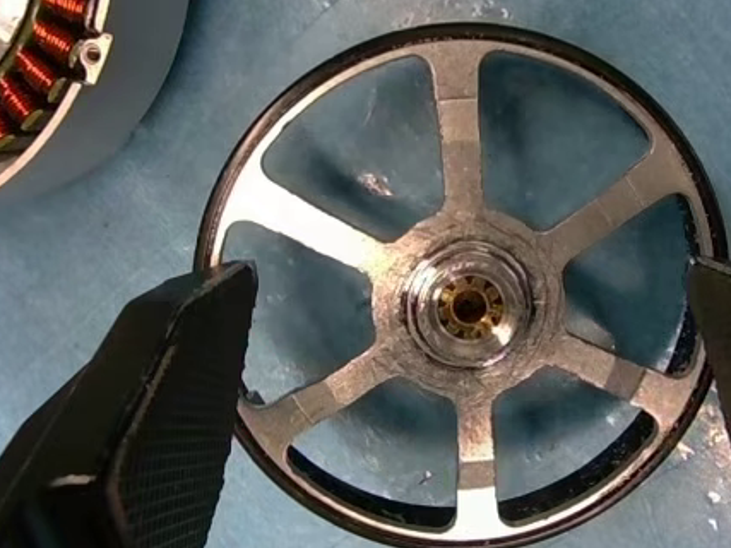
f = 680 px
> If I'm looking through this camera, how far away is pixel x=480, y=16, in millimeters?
It's about 110 mm away.
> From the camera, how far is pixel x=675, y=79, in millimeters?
It's about 106 mm away.
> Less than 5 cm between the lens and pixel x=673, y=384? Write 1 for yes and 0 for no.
0
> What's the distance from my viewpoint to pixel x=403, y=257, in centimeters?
Roughly 10.7 cm from the viewpoint.
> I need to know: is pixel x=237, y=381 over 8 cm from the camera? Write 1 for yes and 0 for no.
1
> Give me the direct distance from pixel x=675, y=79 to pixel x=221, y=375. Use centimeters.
About 8.5 cm apart.
